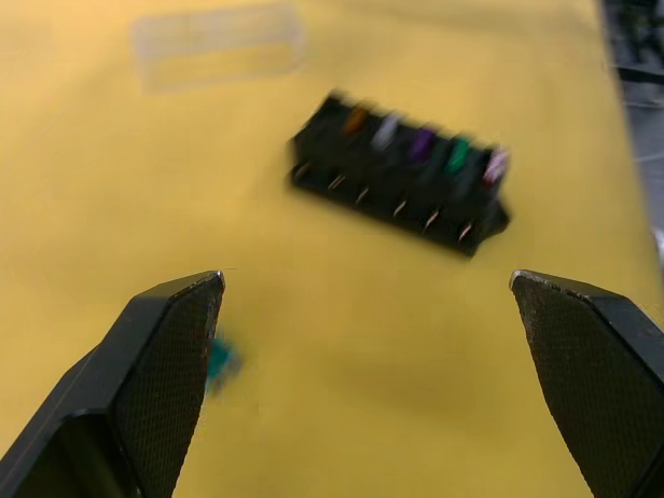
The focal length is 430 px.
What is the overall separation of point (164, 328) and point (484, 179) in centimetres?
14.5

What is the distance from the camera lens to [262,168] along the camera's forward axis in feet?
0.704

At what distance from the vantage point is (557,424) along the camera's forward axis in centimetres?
8.4

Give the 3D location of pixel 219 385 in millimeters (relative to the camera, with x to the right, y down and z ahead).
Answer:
(-40, 48, 148)

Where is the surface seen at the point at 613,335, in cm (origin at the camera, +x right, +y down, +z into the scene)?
(4.5, 1.4, 6.8)

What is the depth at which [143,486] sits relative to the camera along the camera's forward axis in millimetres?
64

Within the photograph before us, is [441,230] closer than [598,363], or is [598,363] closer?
[598,363]

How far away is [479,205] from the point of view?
16.9cm

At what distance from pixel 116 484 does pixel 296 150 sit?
15.5cm

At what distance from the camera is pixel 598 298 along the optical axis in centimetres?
7.5

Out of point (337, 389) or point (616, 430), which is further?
point (337, 389)

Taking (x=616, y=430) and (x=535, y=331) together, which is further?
(x=535, y=331)

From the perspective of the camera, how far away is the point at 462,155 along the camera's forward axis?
177 mm

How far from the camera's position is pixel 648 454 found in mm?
61

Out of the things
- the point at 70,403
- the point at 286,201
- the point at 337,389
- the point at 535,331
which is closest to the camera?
the point at 70,403

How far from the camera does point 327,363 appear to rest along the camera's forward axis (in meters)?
0.158

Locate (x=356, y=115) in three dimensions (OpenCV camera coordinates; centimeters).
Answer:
(1.1, -6.0, 18.9)

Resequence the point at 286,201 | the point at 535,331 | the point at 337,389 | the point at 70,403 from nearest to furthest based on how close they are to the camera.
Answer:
the point at 70,403 → the point at 535,331 → the point at 337,389 → the point at 286,201

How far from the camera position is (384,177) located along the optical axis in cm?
18.0

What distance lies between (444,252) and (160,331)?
0.148m

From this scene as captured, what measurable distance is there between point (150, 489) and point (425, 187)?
143mm

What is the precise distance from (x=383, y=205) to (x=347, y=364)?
0.073m

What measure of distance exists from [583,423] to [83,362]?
0.086 meters
